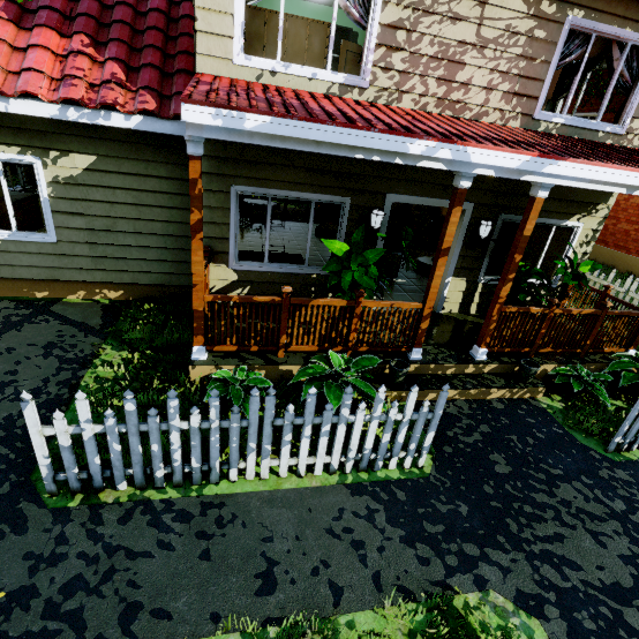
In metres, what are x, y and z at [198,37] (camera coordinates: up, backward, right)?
(3.78, -5.06, -1.62)

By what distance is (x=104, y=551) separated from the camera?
315 centimetres

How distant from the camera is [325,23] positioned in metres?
8.99

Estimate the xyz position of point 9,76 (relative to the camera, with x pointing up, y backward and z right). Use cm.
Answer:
(344, -532, -440)

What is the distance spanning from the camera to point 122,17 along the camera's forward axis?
237 inches

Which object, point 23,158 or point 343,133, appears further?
point 23,158

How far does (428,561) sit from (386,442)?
3.88 feet

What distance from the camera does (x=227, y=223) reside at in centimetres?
620

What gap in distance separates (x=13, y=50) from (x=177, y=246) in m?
3.47

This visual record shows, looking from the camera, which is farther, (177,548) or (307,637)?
(177,548)

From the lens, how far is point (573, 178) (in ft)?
16.2

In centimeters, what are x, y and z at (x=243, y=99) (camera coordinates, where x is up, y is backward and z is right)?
(247, -422, -85)

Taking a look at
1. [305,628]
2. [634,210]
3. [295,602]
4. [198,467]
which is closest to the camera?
[305,628]

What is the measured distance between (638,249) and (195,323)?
17419 millimetres

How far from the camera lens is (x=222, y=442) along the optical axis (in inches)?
173

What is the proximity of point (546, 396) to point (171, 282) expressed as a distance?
7150mm

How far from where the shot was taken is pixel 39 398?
4602 mm

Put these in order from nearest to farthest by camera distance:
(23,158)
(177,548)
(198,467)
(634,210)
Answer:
(177,548) < (198,467) < (23,158) < (634,210)

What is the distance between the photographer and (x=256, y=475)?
4.07 metres

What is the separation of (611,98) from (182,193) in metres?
17.9

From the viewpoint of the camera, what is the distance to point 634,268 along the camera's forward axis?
14.7m

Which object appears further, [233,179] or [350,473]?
[233,179]

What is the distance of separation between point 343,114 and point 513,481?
16.2 feet
